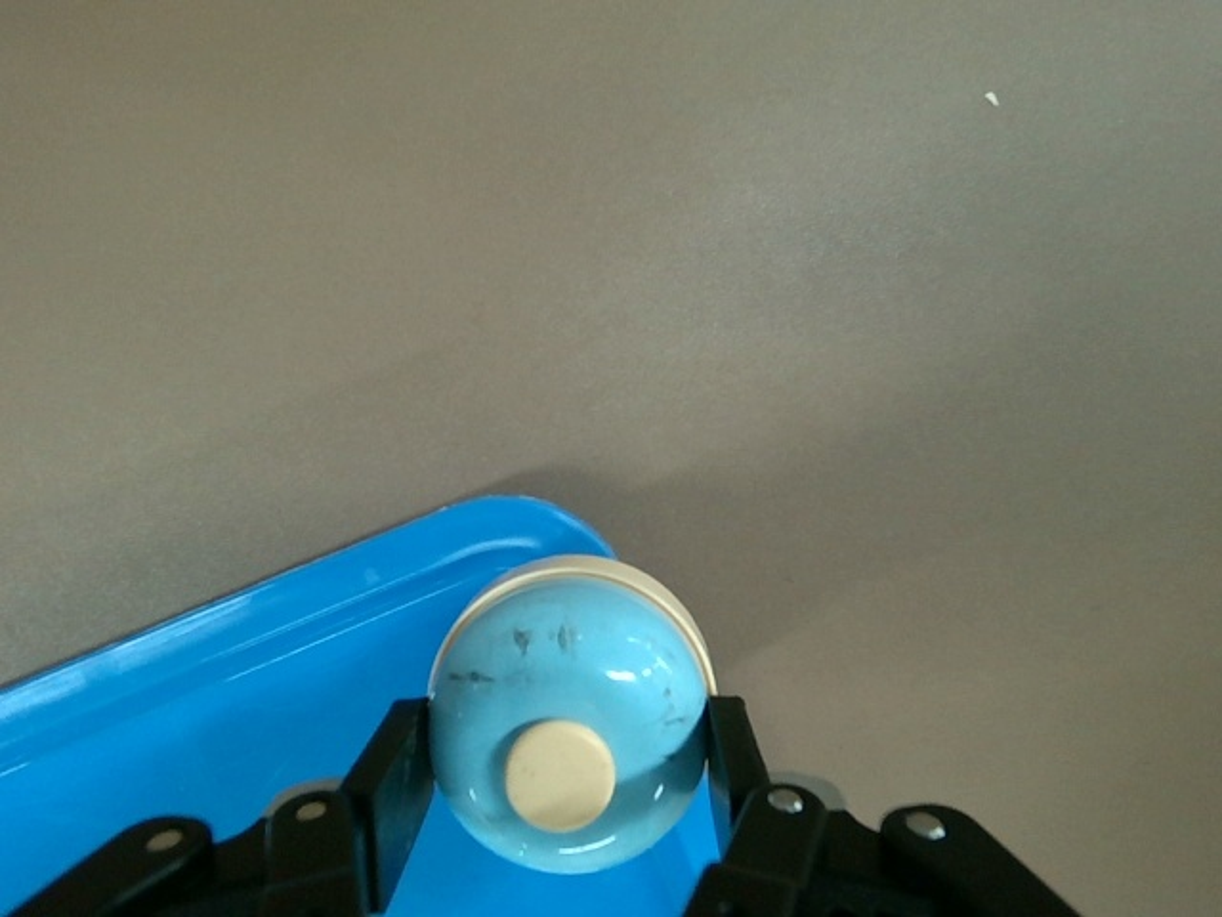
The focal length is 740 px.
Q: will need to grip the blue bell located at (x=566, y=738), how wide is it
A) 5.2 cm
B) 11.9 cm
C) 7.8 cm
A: A)
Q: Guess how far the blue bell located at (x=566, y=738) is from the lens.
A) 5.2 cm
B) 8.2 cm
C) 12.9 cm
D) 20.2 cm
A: C)
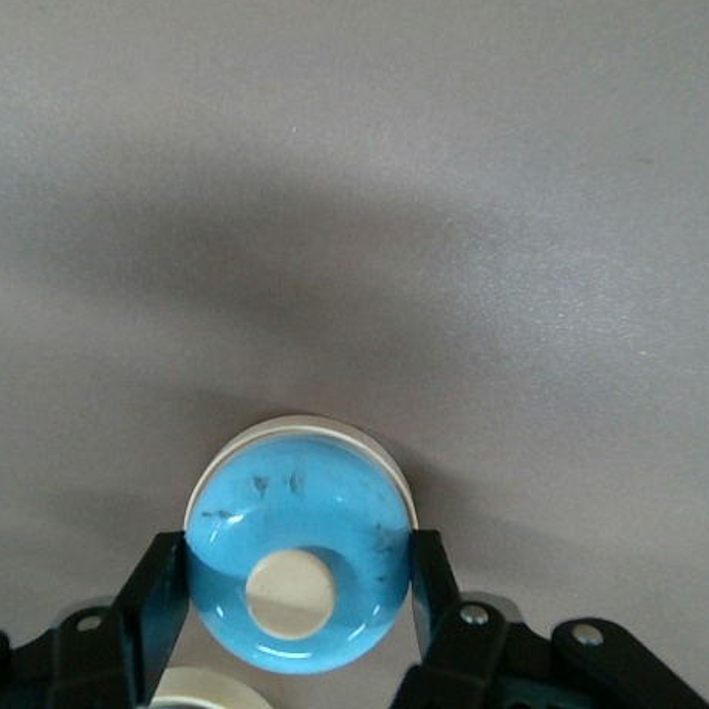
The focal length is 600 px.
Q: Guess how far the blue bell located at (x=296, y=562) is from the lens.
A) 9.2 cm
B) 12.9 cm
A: B)
